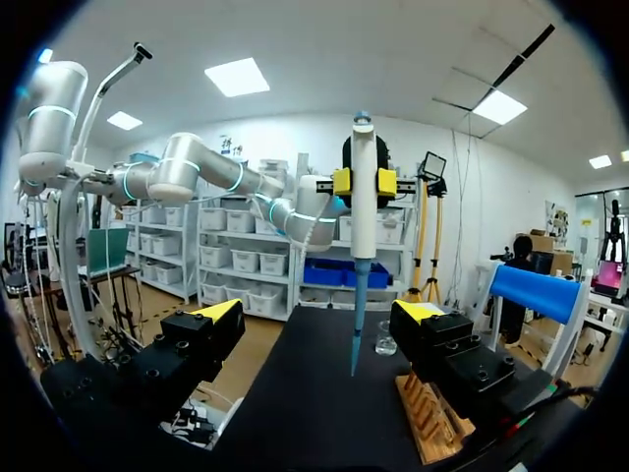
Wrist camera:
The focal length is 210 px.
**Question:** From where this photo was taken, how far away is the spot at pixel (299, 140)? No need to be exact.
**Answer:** 2.5 meters

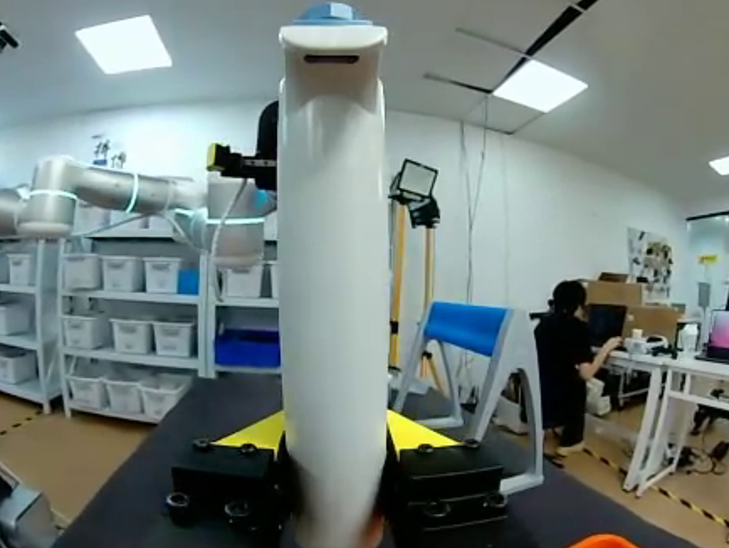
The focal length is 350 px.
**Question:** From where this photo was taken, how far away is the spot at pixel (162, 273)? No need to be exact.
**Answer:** 2.1 meters

